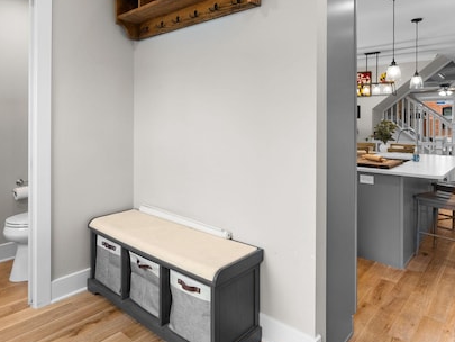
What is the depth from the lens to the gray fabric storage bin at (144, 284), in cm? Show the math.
Edge pixels: (130, 252), (157, 317)
Real size across the line of sight ≈ 42.0 cm
Size in pixels = sqrt((157 - 130)^2 + (317 - 252)^2) = 70 px
Focal length ≈ 350 px
Depth = focal length * real size / size in pixels = 350 * 42.0 / 70 = 210.0 cm
